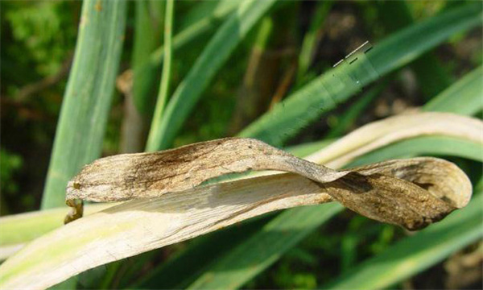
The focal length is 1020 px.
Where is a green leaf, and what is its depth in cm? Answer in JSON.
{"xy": [361, 76], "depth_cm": 46.1}
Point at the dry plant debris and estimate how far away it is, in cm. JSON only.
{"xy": [220, 157], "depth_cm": 37.8}
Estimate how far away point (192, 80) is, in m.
0.520
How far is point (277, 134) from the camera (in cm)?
47.9
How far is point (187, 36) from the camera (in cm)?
59.3
